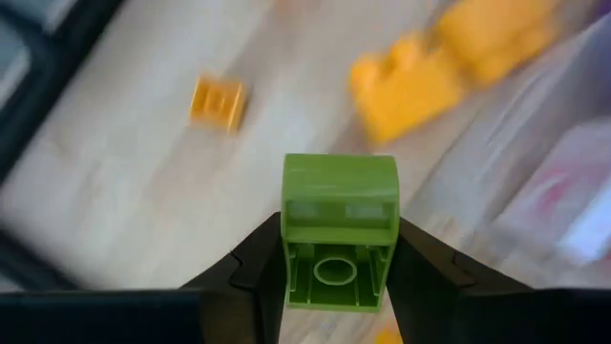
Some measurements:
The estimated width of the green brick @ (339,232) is 3.1 centimeters.
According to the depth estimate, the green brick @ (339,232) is 8.6 centimeters from the camera.
